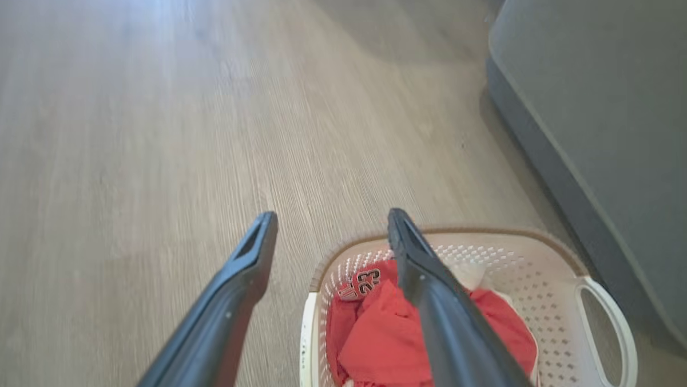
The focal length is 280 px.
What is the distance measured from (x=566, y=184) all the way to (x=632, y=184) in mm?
88

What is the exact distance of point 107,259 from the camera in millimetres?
419

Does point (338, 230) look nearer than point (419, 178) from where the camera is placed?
Yes

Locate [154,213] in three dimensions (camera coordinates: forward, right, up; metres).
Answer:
(0.454, -0.312, -0.033)

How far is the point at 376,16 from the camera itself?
70.9cm

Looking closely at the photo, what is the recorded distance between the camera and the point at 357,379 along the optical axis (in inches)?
12.71

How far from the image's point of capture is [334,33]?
0.669 metres

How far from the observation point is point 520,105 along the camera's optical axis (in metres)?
0.442

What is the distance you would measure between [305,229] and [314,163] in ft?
0.415

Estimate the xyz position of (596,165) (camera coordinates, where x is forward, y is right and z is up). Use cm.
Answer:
(35.4, 32.9, 3.6)

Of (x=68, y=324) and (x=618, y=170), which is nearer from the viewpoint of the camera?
(x=618, y=170)

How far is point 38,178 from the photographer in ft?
1.536

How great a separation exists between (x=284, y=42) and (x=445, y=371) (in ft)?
2.374

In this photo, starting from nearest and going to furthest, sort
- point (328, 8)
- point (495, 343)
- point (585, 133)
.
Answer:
point (495, 343)
point (585, 133)
point (328, 8)

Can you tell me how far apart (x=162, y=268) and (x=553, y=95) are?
2.053 feet

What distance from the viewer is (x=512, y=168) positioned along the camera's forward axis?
0.532 metres

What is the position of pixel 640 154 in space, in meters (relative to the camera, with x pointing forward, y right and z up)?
(0.304, 0.338, 0.044)

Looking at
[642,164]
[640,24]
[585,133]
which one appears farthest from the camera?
[585,133]

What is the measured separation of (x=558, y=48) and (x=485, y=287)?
0.336m

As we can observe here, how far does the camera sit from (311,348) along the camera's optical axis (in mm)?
247

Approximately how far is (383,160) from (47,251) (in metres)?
0.575

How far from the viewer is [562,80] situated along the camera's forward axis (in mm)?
366

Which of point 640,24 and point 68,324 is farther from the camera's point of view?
point 68,324
